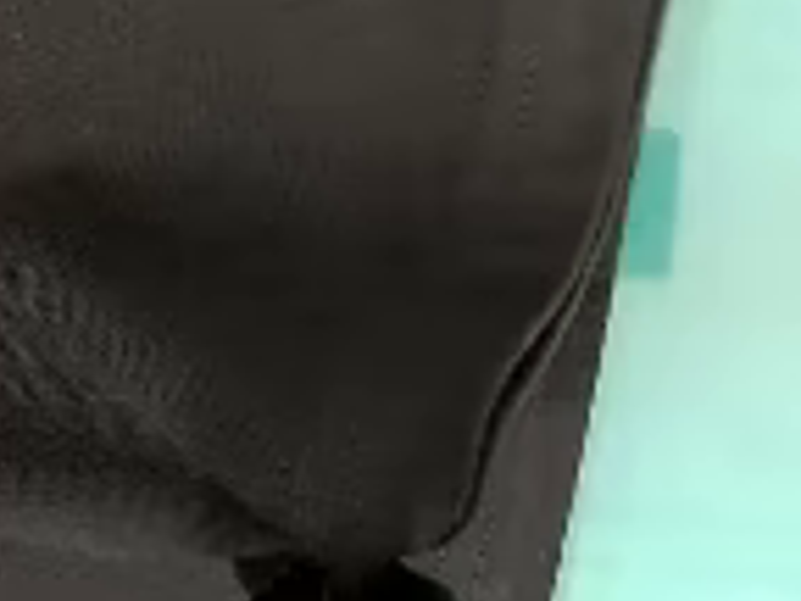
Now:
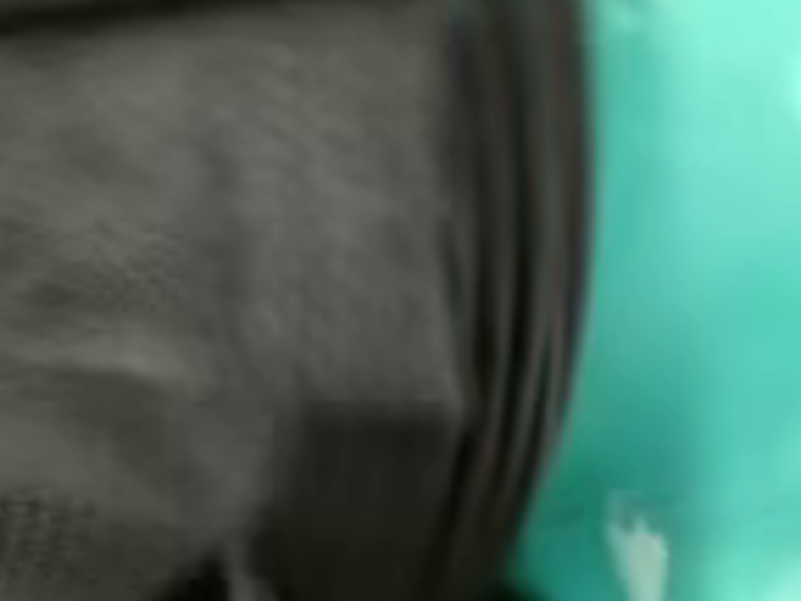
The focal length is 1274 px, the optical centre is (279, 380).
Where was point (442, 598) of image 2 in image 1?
moved
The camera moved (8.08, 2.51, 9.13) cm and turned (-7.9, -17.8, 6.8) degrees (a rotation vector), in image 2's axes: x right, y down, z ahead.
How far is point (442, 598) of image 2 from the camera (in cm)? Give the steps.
Match in image 1: it moved, so can't triangulate
Depth ≈ 14.7 cm
